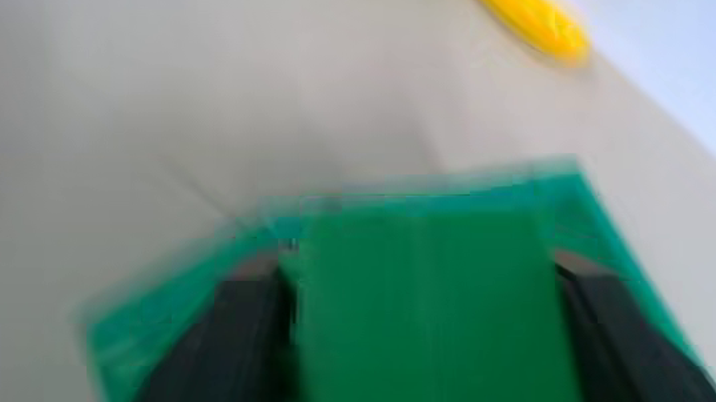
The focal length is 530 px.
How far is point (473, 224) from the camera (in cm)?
8.0
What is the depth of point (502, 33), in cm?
34.3
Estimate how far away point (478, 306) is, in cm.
7.4
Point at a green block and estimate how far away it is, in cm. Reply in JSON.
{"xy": [430, 317], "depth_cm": 7.3}
